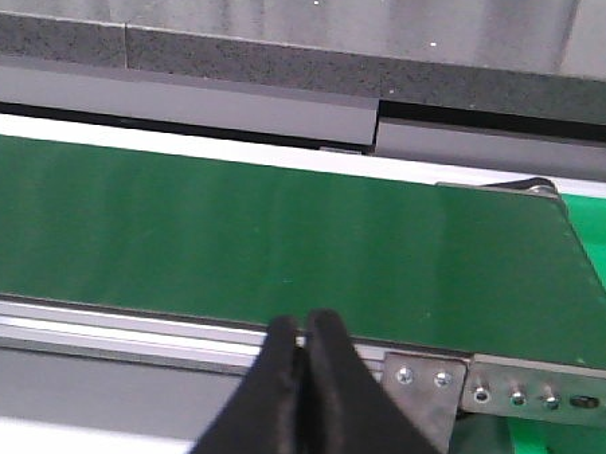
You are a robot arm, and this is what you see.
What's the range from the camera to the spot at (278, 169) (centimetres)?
39.8 cm or so.
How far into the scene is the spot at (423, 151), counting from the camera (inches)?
About 23.3 in.
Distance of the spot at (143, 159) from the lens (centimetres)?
About 39.5 cm.
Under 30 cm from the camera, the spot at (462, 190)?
No.
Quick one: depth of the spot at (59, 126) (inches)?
The camera is 22.4 in from the spot at (59, 126).
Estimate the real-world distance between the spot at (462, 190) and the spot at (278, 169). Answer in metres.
Roughly 0.111 m.
